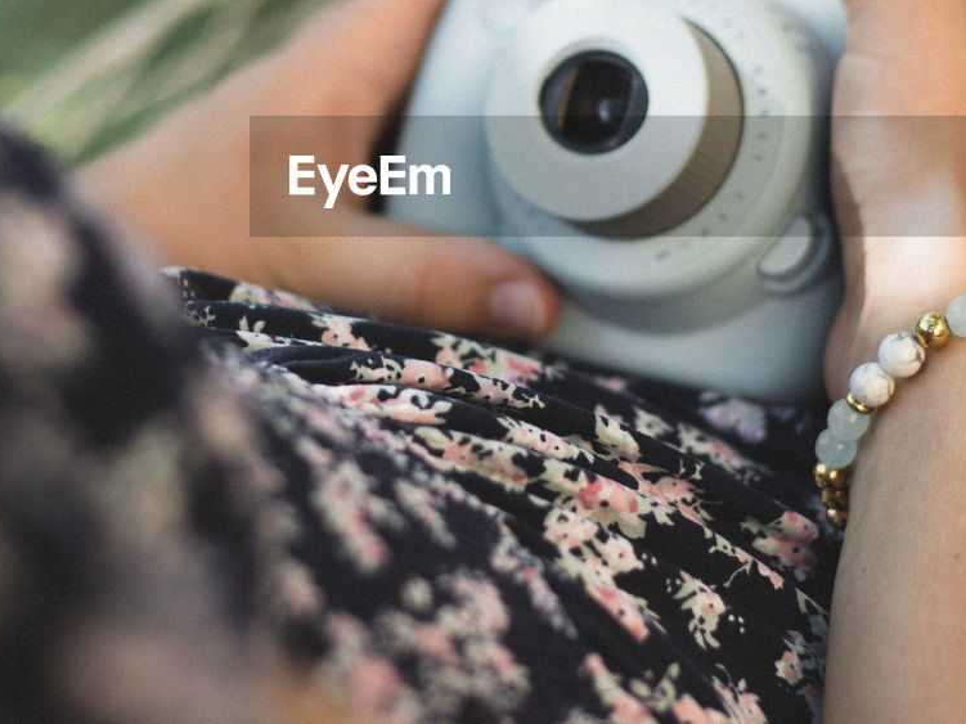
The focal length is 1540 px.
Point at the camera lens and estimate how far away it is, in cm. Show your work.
Pixel: (592, 102)
Edge pixels: (547, 126), (643, 77)
Size in the image = √((643 − 547)² + (126 − 77)²) = 108 px
Physical size ≈ 2.3 cm
Depth = focal length × physical size / size in the image = 1540 × 2.3 / 108 = 32.8 cm
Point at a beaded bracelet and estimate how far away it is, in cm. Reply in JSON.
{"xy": [938, 336], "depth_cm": 29.1}
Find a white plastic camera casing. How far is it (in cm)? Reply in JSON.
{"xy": [679, 180], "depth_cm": 31.2}
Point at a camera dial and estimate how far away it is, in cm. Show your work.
Pixel: (650, 126)
Edge pixels: (506, 225), (798, 27)
Size in the image = √((798 − 506)² + (225 − 27)²) = 353 px
Physical size ≈ 7.4 cm
Depth = focal length × physical size / size in the image = 1540 × 7.4 / 353 = 32.3 cm
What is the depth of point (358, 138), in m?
0.38
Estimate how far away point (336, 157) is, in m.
0.38
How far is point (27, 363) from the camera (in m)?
0.17
